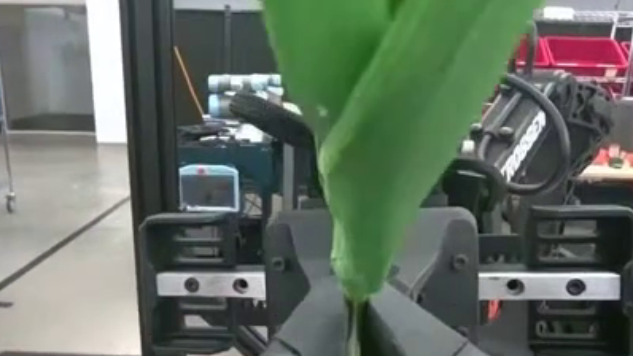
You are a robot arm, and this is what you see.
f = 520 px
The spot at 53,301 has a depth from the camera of 266.4 cm.
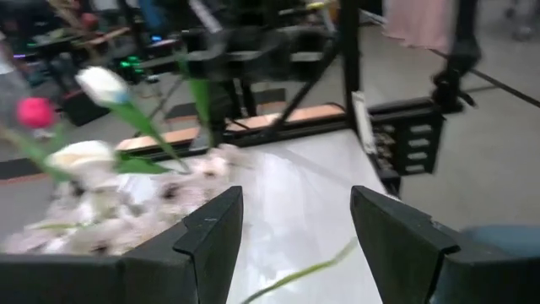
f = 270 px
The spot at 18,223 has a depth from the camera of 213.2 cm.
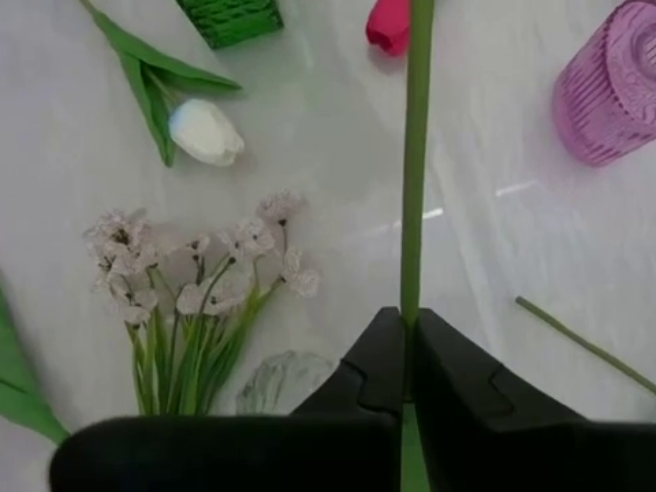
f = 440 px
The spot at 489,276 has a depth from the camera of 26.1 cm.
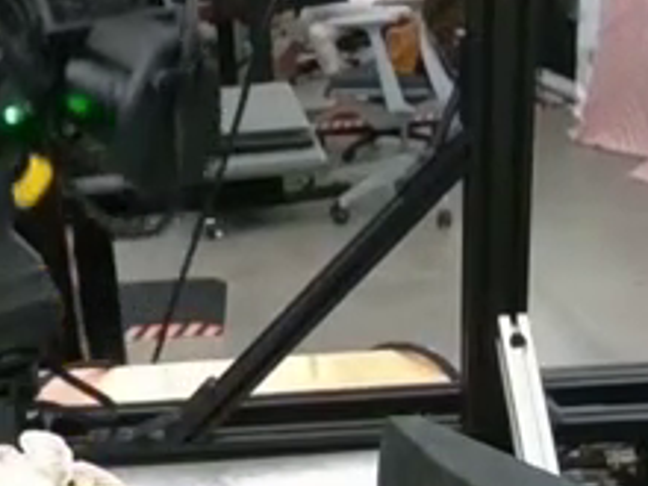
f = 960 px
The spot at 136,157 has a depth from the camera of 45.4 cm.
